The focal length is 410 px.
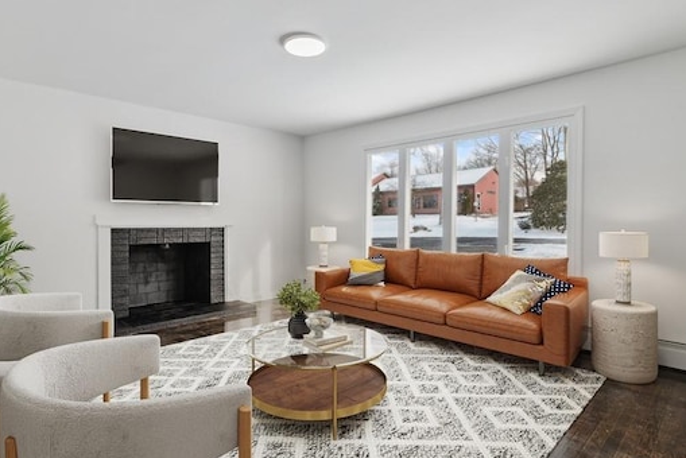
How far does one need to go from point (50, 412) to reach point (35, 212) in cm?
393

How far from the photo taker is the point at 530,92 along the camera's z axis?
411 centimetres

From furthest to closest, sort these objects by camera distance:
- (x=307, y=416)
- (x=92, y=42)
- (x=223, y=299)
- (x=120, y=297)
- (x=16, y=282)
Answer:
1. (x=223, y=299)
2. (x=120, y=297)
3. (x=16, y=282)
4. (x=92, y=42)
5. (x=307, y=416)

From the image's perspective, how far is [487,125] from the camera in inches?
174

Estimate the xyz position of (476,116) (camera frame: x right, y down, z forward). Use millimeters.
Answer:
(1479, -1253, 4528)

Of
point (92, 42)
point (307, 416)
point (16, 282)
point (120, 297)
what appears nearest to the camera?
point (307, 416)

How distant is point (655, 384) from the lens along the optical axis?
3.04 metres

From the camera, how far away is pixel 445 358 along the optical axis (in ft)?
11.4

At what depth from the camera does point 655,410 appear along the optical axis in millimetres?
2627

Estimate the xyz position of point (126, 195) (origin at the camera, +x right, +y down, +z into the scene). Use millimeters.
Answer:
(-2481, -380, 4612)

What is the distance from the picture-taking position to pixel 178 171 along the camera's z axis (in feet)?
16.5

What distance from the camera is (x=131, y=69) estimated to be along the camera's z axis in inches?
143

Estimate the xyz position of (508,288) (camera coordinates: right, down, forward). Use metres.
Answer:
(1.43, 0.52, 3.57)

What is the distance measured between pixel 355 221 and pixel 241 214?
1.61 m

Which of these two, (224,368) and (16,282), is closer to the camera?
(224,368)

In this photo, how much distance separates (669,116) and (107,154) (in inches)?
214

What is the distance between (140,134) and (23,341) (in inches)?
127

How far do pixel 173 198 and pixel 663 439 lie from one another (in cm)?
498

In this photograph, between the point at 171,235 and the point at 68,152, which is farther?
the point at 171,235

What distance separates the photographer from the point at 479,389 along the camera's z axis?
287cm

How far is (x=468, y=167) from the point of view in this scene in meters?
4.70

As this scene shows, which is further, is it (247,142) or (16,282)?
(247,142)

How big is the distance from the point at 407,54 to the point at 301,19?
1.01m
